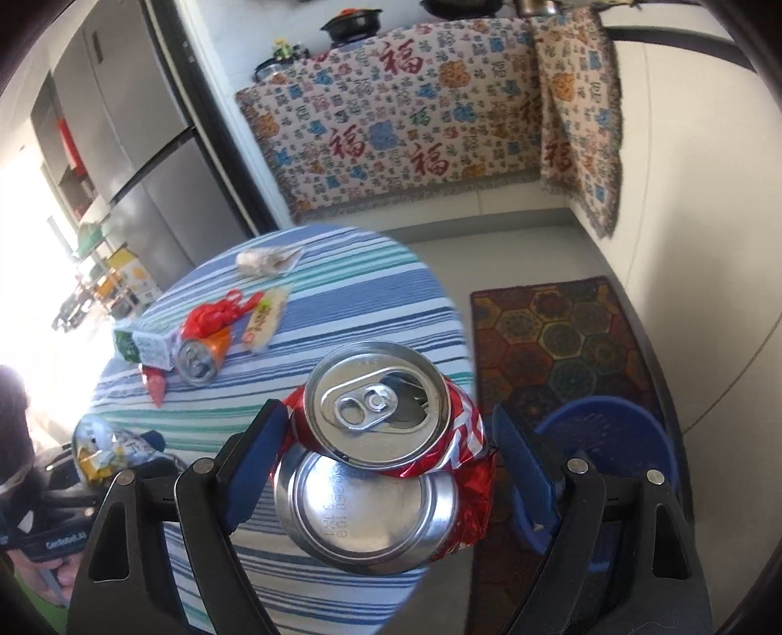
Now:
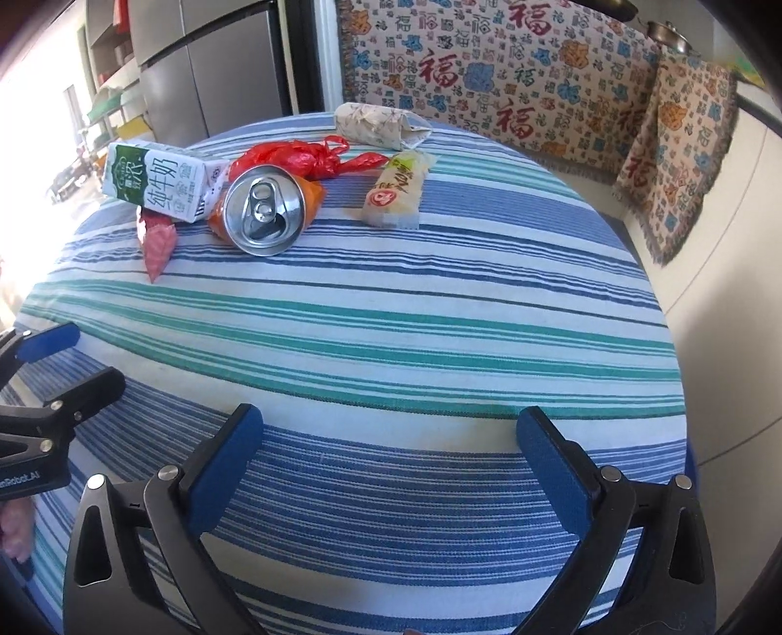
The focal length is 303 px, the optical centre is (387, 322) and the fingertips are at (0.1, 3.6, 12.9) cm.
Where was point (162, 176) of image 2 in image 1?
[145, 347]
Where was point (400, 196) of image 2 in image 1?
[256, 335]
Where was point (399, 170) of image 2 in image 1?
[259, 312]
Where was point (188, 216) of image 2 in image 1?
[167, 367]
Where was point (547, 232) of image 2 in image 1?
[361, 316]
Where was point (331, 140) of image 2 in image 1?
[230, 294]
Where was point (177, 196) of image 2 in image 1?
[158, 357]
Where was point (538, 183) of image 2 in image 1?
[377, 264]
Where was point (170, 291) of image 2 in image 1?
[168, 412]
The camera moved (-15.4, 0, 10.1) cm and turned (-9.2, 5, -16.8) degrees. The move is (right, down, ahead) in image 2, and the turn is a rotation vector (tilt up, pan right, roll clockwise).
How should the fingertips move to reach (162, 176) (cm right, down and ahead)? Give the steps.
In image 1: (145, 347)
Lens distortion: too large to triangulate
Depth ≈ 15.3 cm
Right of the camera ≈ -16.3 cm
Down from the camera ≈ -10.6 cm
From the fingertips = (right, down, depth) - fingertips = (-16.3, -10.6, 15.3) - (0.1, 3.6, 12.9) = (-16.4, -14.2, 2.4) cm
Would closing now pinch that exact spot? no
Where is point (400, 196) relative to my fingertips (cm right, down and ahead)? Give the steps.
In image 1: (256, 335)
Lens distortion: too large to triangulate
Depth ≈ 16.6 cm
Right of the camera ≈ 0.7 cm
Down from the camera ≈ -7.4 cm
From the fingertips = (right, down, depth) - fingertips = (0.7, -7.4, 16.6) - (0.1, 3.6, 12.9) = (0.6, -11.0, 3.7) cm
Would closing now pinch that exact spot? no
